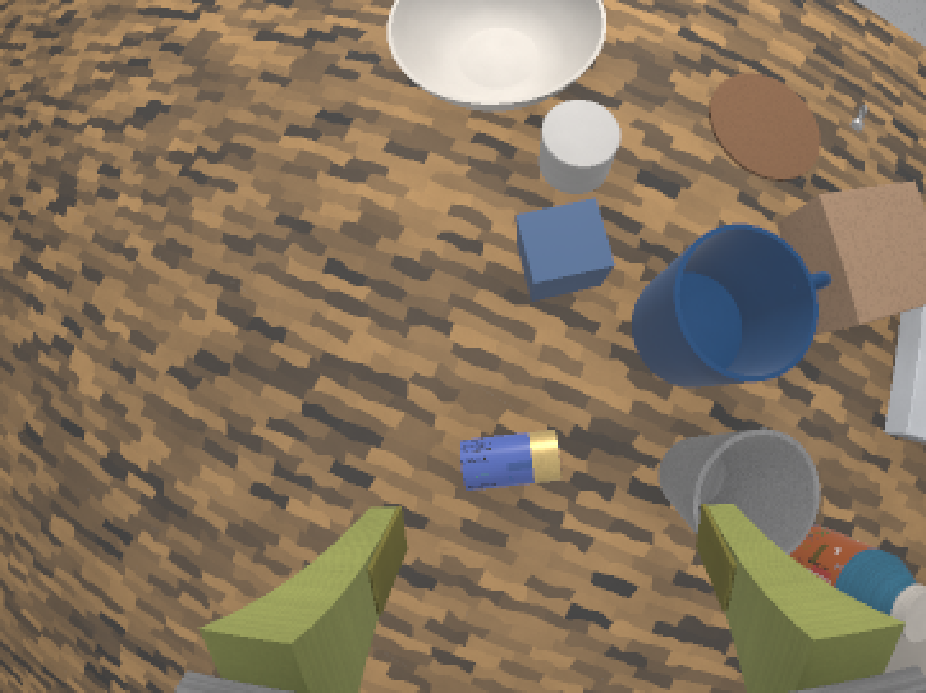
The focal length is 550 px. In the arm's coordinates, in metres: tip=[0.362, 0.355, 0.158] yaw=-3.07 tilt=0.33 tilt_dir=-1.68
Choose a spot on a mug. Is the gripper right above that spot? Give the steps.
Mug: pixel (727, 310)
Where the gripper would land: (531, 455)
Error right in the image ≈ 0.141 m
Error up in the image ≈ 0.095 m
Image right, in the arm's axes = (cos(yaw), sin(yaw)) = (cos(-3.07), sin(-3.07)) = (-0.997, -0.072)
Image up, in the arm's axes = (-sin(yaw), cos(yaw)) = (0.072, -0.997)
Move = error right * image right + error up * image up = 0.141 * (-0.997, -0.072) + 0.095 * (0.072, -0.997) = (-0.134, -0.105) m
Goal = tip + move = (0.362, 0.355) + (-0.134, -0.105) = (0.228, 0.250) m
Length of the move = sqrt((-0.134)^2 + (-0.105)^2) = 0.170 m
Lined up (within 0.02 m)? 0.170 >= 0.02, so no
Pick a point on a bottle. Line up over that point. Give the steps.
Bottle: pixel (871, 579)
Where the gripper would land: (531, 455)
Error right in the image ≈ 0.189 m
Error up in the image ≈ -0.071 m
Image right, in the arm's axes = (cos(yaw), sin(yaw)) = (cos(-3.07), sin(-3.07)) = (-0.997, -0.072)
Image up, in the arm's axes = (-sin(yaw), cos(yaw)) = (0.072, -0.997)
Move = error right * image right + error up * image up = 0.189 * (-0.997, -0.072) + (-0.071) * (0.072, -0.997) = (-0.194, 0.057) m
Goal = tip + move = (0.362, 0.355) + (-0.194, 0.057) = (0.168, 0.412) m
Length of the move = sqrt((-0.194)^2 + 0.057^2) = 0.202 m
Lined up before moving (within 0.02 m)? 0.202 >= 0.02, so no
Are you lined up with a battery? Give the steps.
Battery: pixel (510, 461)
Where the gripper would land: (531, 455)
Error right in the image ≈ -0.013 m
Error up in the image ≈ -0.003 m
Image right, in the arm's axes = (cos(yaw), sin(yaw)) = (cos(-3.07), sin(-3.07)) = (-0.997, -0.072)
Image up, in the arm's axes = (-sin(yaw), cos(yaw)) = (0.072, -0.997)
Move = error right * image right + error up * image up = -0.013 * (-0.997, -0.072) + (-0.003) * (0.072, -0.997) = (0.013, 0.004) m
Goal = tip + move = (0.362, 0.355) + (0.013, 0.004) = (0.375, 0.359) m
Length of the move = sqrt(0.013^2 + 0.004^2) = 0.014 m
Lined up (within 0.02 m)? 0.014 < 0.02, so yes
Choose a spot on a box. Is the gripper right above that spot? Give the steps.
Box: pixel (868, 254)
Where the gripper would land: (531, 455)
Error right in the image ≈ 0.223 m
Error up in the image ≈ 0.126 m
Image right, in the arm's axes = (cos(yaw), sin(yaw)) = (cos(-3.07), sin(-3.07)) = (-0.997, -0.072)
Image up, in the arm's axes = (-sin(yaw), cos(yaw)) = (0.072, -0.997)
Move = error right * image right + error up * image up = 0.223 * (-0.997, -0.072) + 0.126 * (0.072, -0.997) = (-0.213, -0.142) m
Goal = tip + move = (0.362, 0.355) + (-0.213, -0.142) = (0.149, 0.213) m
Length of the move = sqrt((-0.213)^2 + (-0.142)^2) = 0.256 m
Lined up (within 0.02 m)? 0.256 >= 0.02, so no
